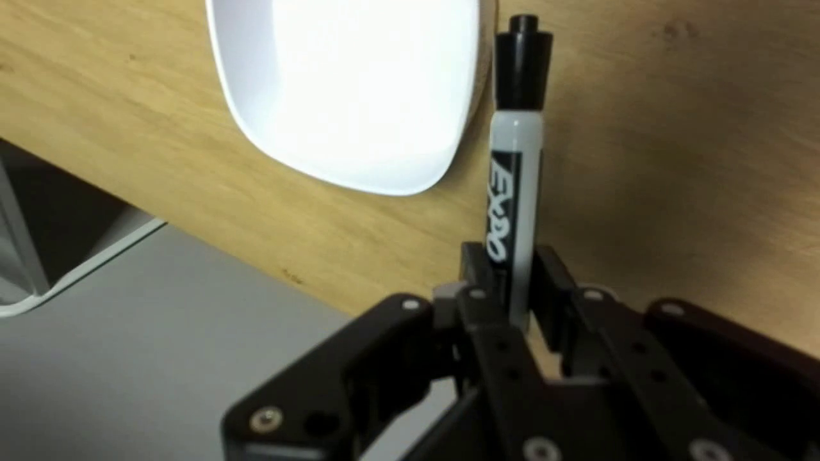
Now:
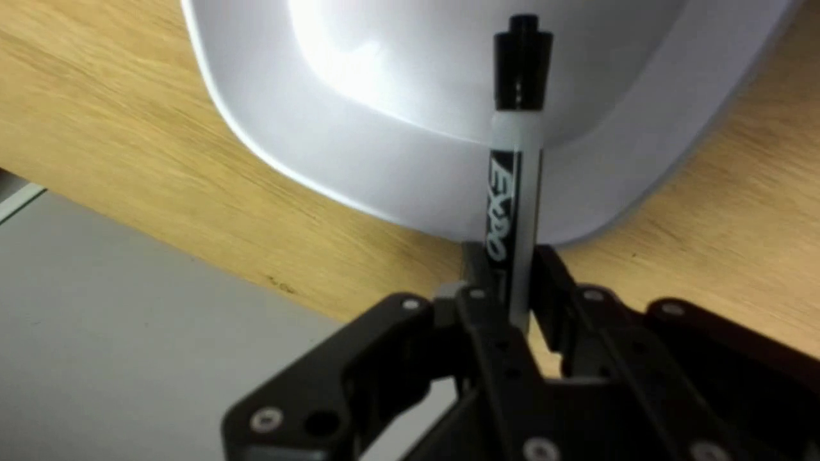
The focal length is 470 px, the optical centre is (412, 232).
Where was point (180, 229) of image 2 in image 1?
[225, 233]
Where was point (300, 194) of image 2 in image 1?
[301, 196]
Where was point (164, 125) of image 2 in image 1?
[216, 152]
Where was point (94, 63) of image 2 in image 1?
[177, 113]
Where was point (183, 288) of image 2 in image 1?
[232, 309]
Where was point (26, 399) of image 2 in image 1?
[105, 393]
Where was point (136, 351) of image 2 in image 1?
[190, 358]
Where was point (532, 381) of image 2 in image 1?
on the gripper
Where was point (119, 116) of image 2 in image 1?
[189, 149]
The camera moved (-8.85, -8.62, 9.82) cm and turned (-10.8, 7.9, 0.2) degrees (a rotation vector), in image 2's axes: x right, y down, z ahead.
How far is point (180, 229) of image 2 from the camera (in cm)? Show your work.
In image 1: (225, 233)
Lens distortion: small
With the camera's turn undone = (225, 233) rotated by (10.8, -7.9, -0.2) degrees = (140, 141)
Parallax in y = 141 - 229 = -88 px
Pixels from centre = 141 - 232 = -91 px
Depth = (focal length * move down - pixels from centre * move ahead) / parallax = (470 * (-8.62) - (-91) * 9.82) / (-88) = (-4051.4 - (-893.62)) / (-88) = -3157.78 / (-88) = 35.9 cm
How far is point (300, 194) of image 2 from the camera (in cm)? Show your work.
In image 1: (301, 196)
Lens distortion: small
With the camera's turn undone = (301, 196) rotated by (10.8, -7.9, -0.2) degrees = (224, 101)
Parallax in y = 101 - 194 = -93 px
Pixels from centre = 101 - 232 = -131 px
Depth = (focal length * move down - pixels from centre * move ahead) / parallax = (470 * (-8.62) - (-131) * 9.82) / (-93) = (-4051.4 - (-1286.42)) / (-93) = -2764.98 / (-93) = 29.7 cm
